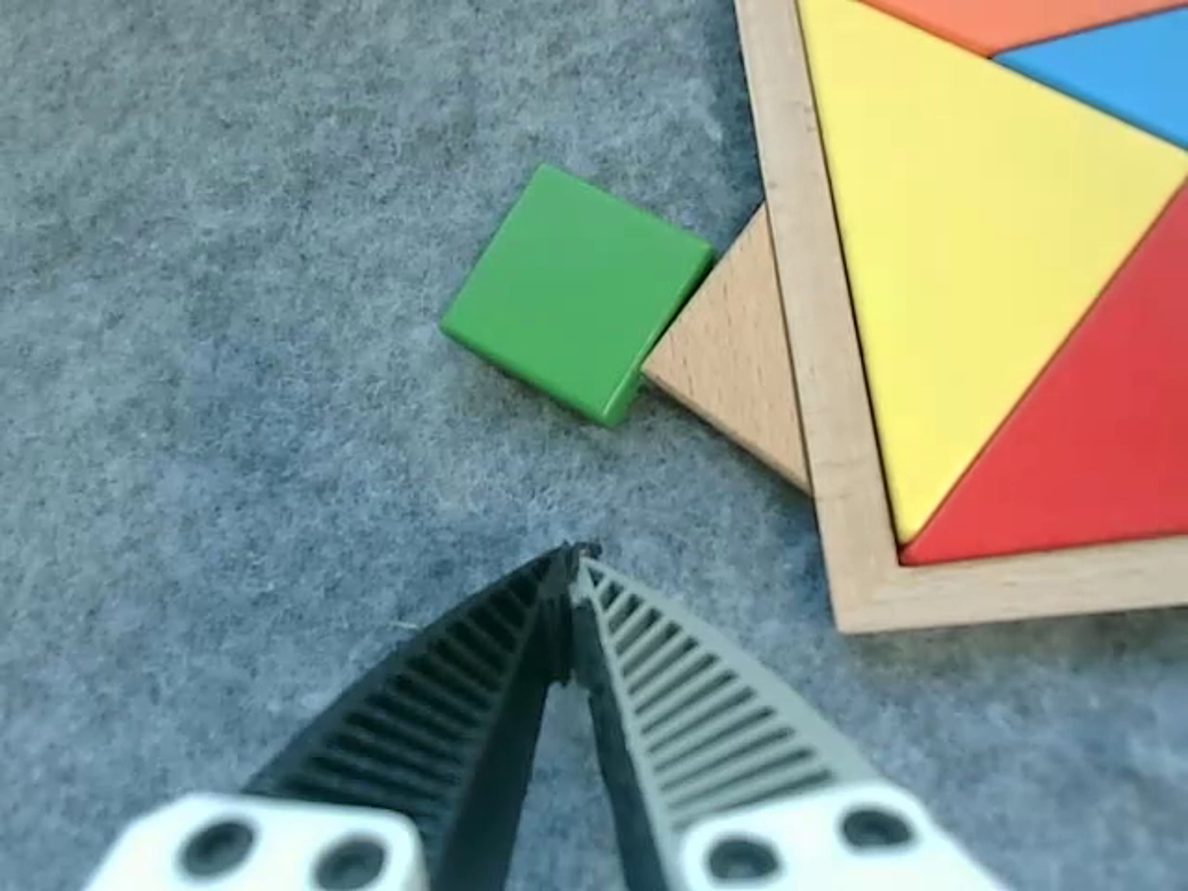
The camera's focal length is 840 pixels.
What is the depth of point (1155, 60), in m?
0.125
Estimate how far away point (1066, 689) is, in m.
0.125
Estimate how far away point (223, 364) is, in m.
0.175
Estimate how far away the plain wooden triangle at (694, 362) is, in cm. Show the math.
Real size ≈ 2.4 cm
Endpoints: (643, 371), (787, 348)
Apparent size = sqrt((787 - 643)^2 + (371 - 348)^2) = 146 px
Depth = focal length * real size / apparent size = 840 * 2.4 / 146 = 13.8 cm
